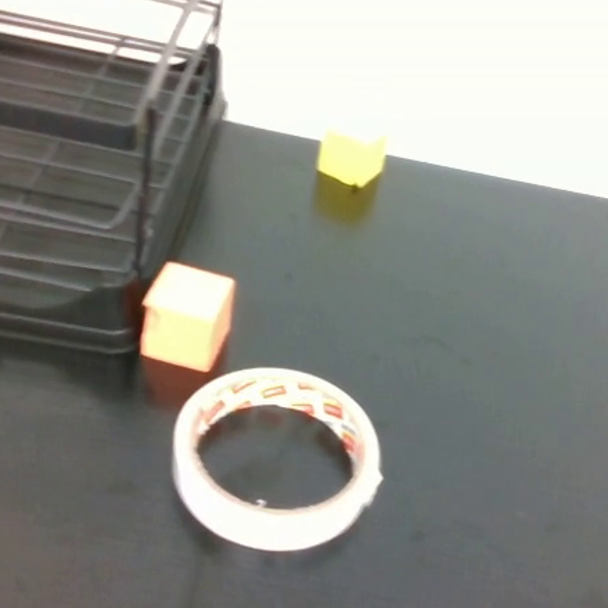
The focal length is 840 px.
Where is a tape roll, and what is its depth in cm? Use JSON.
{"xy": [256, 526], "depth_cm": 37.0}
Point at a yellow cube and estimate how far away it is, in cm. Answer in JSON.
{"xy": [352, 161], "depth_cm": 60.8}
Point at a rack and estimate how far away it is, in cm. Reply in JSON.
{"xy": [27, 233], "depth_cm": 47.3}
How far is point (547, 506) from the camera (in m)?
0.430
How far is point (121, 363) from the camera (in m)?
0.435
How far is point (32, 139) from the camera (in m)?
0.544
